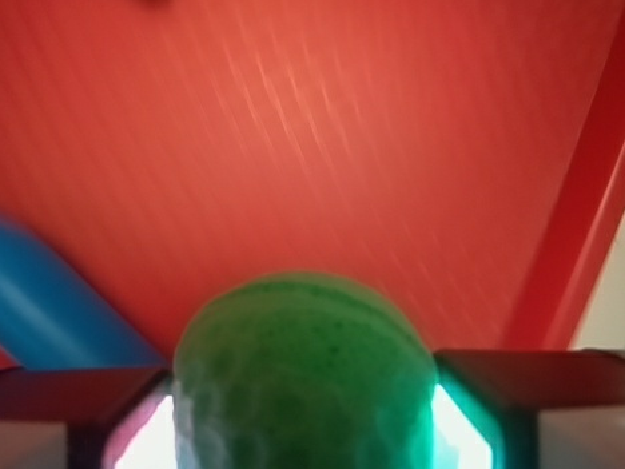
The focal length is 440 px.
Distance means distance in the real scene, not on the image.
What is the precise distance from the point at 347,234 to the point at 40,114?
120mm

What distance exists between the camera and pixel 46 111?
147mm

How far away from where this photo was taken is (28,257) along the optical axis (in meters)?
0.141

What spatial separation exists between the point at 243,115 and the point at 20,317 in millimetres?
103

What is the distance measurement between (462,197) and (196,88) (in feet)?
0.354

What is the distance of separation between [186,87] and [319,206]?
6.5 cm

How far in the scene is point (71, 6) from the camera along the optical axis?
14.2 cm

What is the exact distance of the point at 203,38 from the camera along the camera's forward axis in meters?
0.153

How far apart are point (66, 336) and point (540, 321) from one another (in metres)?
0.175

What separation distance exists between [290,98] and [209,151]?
0.036m

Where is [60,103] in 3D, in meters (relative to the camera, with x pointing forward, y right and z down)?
(0.148, -0.089, -0.047)

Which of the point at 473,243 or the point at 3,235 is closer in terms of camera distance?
the point at 3,235

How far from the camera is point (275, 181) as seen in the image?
164 millimetres

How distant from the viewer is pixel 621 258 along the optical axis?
0.589 feet

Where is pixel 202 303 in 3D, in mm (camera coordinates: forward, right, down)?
(166, -42, 27)

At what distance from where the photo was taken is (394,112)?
16.4 cm

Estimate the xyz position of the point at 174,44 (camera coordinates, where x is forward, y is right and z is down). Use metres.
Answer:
(0.151, -0.049, -0.067)

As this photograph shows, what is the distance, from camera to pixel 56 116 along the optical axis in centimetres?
14.8

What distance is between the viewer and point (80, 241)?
156 mm
